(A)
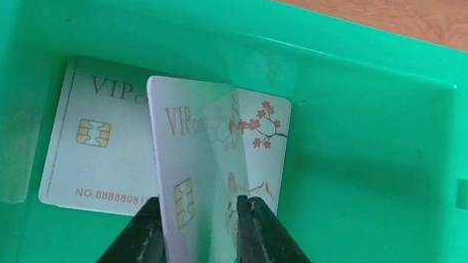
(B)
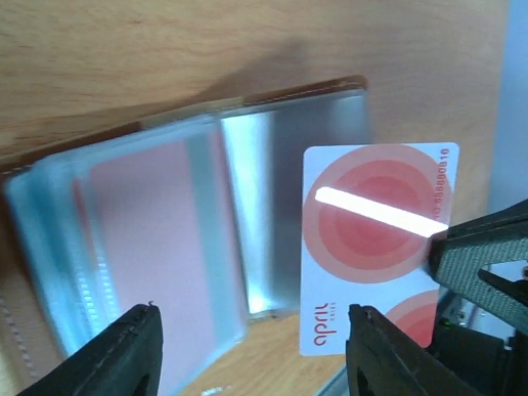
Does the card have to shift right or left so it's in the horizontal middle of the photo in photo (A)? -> right
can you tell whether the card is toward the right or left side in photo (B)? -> right
